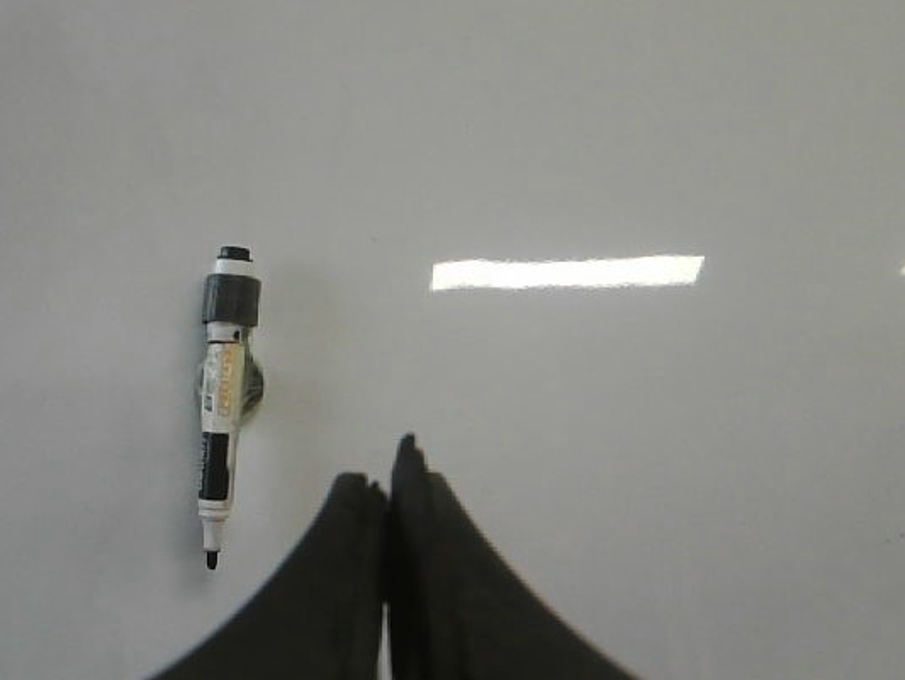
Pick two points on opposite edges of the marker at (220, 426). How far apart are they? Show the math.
Physical size ≈ 13.7 cm
Edge pixels: (208, 566), (236, 246)
Size in pixels = √((236 − 208)² + (566 − 246)²) = 321 px
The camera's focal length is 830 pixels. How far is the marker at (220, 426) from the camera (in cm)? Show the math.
Distance = focal length × physical size / size in pixels = 830 × 13.7 / 321 = 35.4 cm
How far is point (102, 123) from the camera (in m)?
0.371
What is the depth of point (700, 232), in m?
0.378
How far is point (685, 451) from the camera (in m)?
0.382
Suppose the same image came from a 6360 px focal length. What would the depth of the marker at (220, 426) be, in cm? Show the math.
Distance = focal length × physical size / size in pixels = 6360 × 13.7 / 321 = 271.4 cm
